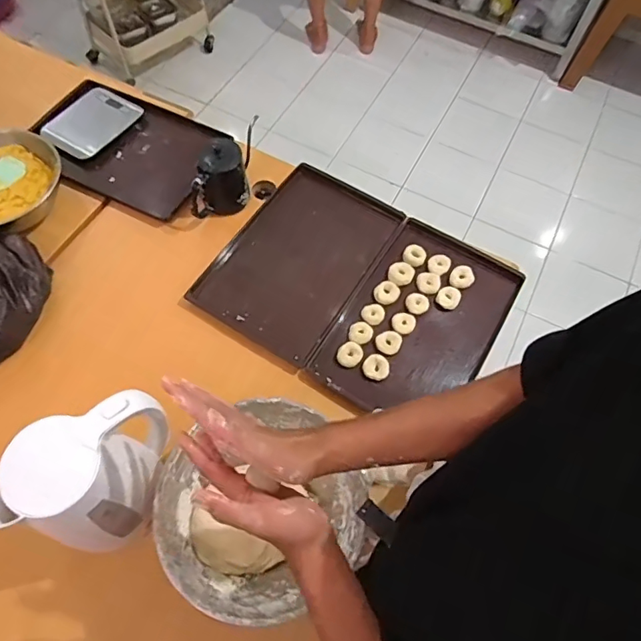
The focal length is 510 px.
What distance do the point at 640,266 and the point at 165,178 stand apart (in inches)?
68.05

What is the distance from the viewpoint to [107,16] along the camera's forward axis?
1.812 meters

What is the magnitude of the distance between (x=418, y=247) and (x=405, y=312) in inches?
5.35

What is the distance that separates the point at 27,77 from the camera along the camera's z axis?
1.028 meters

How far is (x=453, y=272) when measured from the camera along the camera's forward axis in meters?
0.906

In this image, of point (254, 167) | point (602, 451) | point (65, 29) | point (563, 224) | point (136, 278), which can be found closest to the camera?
point (602, 451)

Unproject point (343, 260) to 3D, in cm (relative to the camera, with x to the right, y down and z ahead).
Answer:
(4.3, -11.1, 93.6)

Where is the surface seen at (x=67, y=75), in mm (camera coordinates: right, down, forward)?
(-526, -509, 1051)

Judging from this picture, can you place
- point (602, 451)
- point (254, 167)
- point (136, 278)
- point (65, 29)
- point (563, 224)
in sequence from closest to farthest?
point (602, 451) → point (136, 278) → point (254, 167) → point (563, 224) → point (65, 29)

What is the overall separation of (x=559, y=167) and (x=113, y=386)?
6.101 feet

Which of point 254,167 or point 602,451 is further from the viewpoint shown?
point 254,167

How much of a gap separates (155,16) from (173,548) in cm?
201.7

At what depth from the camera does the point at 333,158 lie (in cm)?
202.2

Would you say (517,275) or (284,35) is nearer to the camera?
(517,275)

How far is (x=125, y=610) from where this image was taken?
661 millimetres

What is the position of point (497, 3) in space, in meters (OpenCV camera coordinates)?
(0.751, -1.347, 2.135)

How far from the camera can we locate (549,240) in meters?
1.862

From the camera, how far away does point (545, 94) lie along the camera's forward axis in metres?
2.236

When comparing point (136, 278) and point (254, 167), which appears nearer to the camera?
point (136, 278)

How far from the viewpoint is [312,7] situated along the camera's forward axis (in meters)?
2.164

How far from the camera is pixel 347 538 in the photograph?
66.1cm

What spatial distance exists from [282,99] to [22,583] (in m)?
1.922

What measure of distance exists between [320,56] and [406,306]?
1.748m
